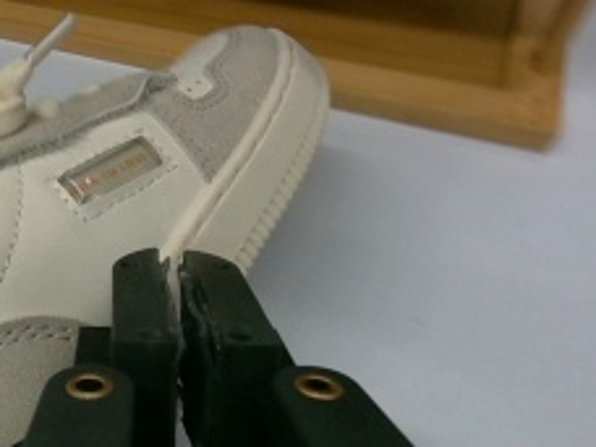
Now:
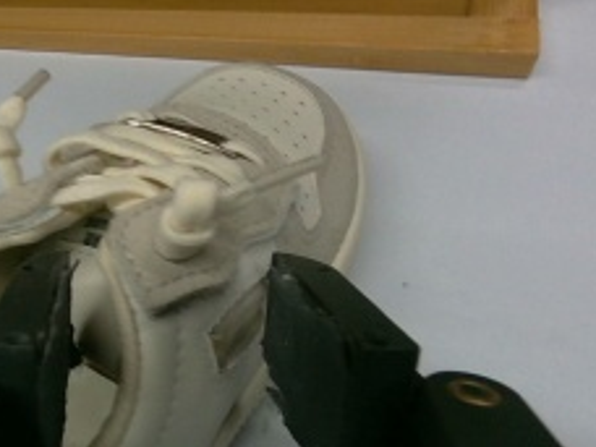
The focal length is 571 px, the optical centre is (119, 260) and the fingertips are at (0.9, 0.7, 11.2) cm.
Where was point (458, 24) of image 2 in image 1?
[490, 95]
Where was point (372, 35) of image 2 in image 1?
[412, 93]
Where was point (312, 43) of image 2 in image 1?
[355, 92]
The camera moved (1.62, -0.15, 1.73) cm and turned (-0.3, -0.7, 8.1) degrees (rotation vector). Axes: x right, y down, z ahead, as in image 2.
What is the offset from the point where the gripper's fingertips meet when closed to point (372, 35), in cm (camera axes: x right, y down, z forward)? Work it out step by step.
In image 1: (412, 93)
Lens distortion: small
With the camera's turn undone = (412, 93) rotated by (0.3, 0.7, -8.1) degrees = (394, 48)
Shift in x = 394 - 372 = 22 px
Pixels from centre = 394 - 119 = 275 px
Depth = (focal length · move right - pixels from centre · move ahead) / shift = (571 · 1.62 - 275 · 1.73) / 22 = (925.02 - 475.75) / 22 = 449.27 / 22 = 20.4 cm
Right of the camera = (x - centre x) · depth / focal length = (372 - 119) · 20.4 / 571 = 9.0 cm
Down from the camera = (y - centre y) · depth / focal length = (35 - 260) · 20.4 / 571 = -8.0 cm
From the fingertips = (right, down, depth) - fingertips = (9.0, -8.0, 20.4) - (0.9, 0.7, 11.2) = (8.1, -8.7, 9.2) cm
Is that point where the fingertips would close? no
